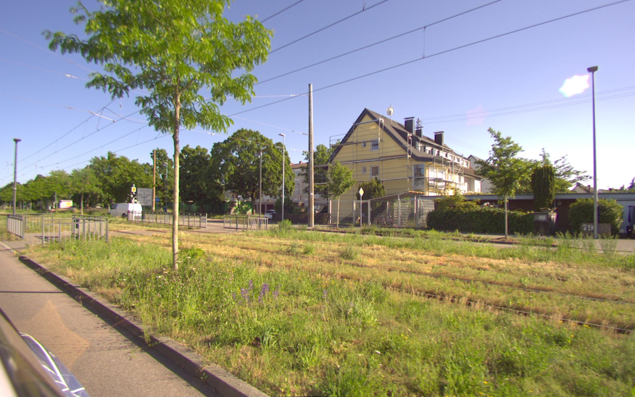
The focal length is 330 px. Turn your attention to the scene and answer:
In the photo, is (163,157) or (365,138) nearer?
(365,138)

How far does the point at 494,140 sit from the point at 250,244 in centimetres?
1353

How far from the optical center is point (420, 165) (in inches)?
1191

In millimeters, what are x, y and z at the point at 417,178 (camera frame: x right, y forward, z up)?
(10168, 32003, 1751)

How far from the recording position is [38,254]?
8753 millimetres

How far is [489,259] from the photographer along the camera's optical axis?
820 centimetres

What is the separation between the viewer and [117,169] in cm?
5356

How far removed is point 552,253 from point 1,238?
20.2m

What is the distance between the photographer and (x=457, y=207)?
23358 millimetres

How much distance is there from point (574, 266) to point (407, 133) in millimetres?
28991

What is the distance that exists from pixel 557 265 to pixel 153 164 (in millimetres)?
62204

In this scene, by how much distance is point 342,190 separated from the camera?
24082 mm

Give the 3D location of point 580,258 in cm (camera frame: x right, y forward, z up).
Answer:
(675, 831, -149)

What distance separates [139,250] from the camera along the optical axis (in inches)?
373

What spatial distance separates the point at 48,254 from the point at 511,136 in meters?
19.4

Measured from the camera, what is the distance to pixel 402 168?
3226 centimetres

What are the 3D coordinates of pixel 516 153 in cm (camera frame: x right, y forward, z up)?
(1039, 1677, 219)

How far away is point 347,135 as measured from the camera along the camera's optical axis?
3653 cm

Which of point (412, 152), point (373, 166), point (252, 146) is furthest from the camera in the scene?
point (252, 146)

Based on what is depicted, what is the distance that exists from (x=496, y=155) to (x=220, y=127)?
15.6 metres

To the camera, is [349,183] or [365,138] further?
[365,138]

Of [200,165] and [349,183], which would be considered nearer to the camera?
[349,183]

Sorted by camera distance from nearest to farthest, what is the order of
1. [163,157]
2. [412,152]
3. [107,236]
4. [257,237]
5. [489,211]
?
[107,236] → [257,237] → [489,211] → [412,152] → [163,157]
